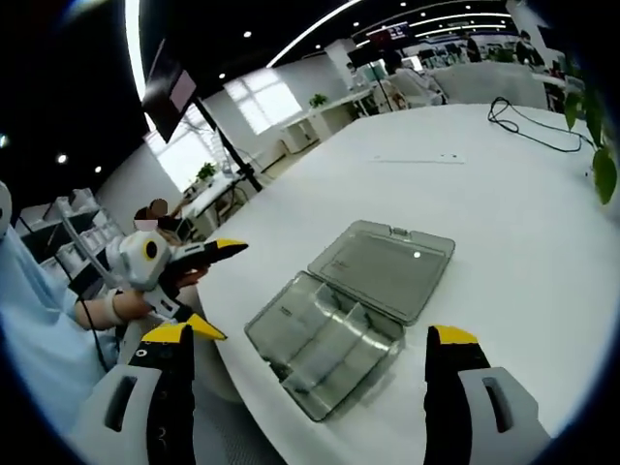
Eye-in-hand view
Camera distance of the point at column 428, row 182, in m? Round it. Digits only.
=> 0.34
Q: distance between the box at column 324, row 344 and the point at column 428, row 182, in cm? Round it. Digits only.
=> 35
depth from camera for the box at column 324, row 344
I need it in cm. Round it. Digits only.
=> 17
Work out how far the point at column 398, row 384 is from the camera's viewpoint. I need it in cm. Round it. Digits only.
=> 15
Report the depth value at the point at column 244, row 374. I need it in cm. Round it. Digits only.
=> 23
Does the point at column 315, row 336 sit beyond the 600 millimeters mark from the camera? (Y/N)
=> N
